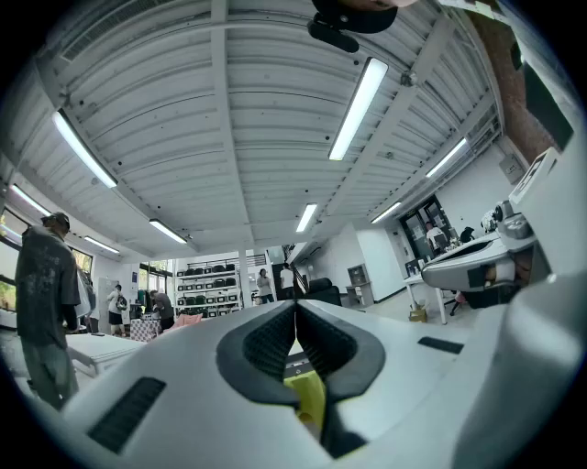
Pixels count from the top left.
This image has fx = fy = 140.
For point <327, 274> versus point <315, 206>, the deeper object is point <327, 274>.
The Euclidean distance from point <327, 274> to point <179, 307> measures 559 cm.
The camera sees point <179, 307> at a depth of 291 cm.
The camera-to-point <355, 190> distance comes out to 299 cm.
